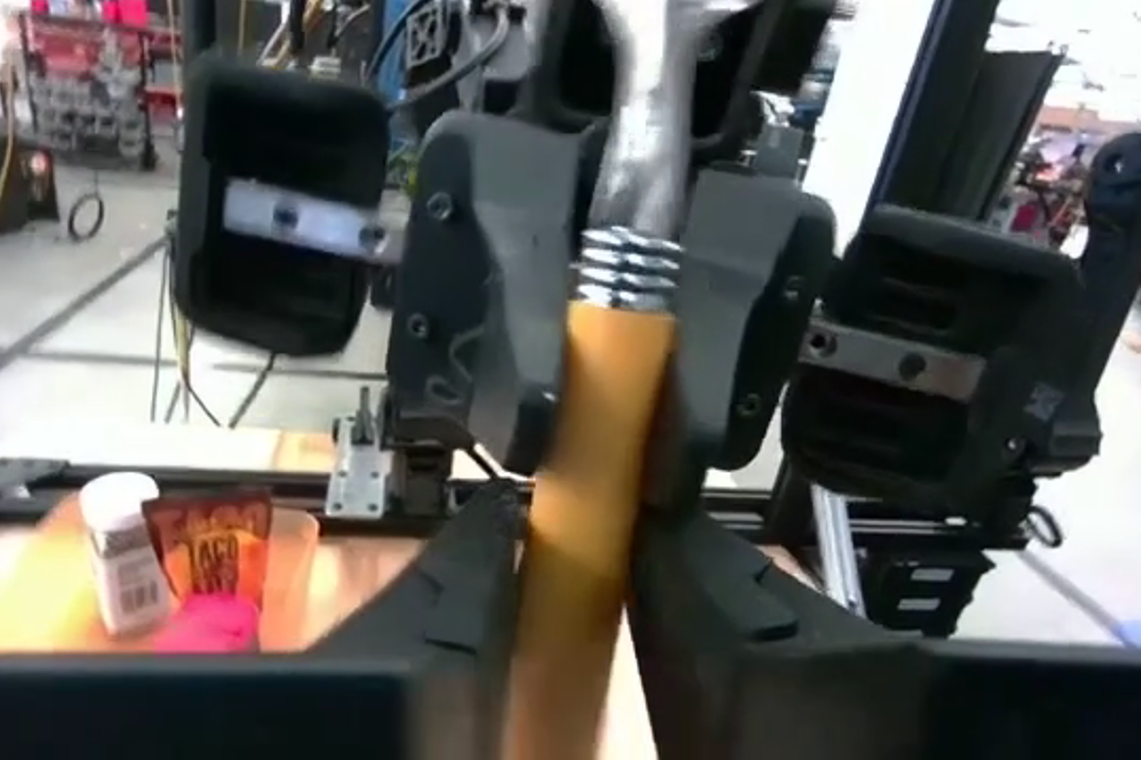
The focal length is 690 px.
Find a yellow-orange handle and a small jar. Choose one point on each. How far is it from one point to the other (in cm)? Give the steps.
Yellow-orange handle: at (574, 559), depth ≈ 8.9 cm
Small jar: at (128, 572), depth ≈ 45.0 cm
Gap across the image ≈ 27.4 cm
Depth gap = 45.0 − 8.9 = 36.1 cm
Total distance = √(gap across the image² + depth gap²) = √(27.4² + 36.1²) = 45.3 cm
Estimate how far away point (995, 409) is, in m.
0.144
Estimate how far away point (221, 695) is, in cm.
3.5
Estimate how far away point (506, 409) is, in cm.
8.7
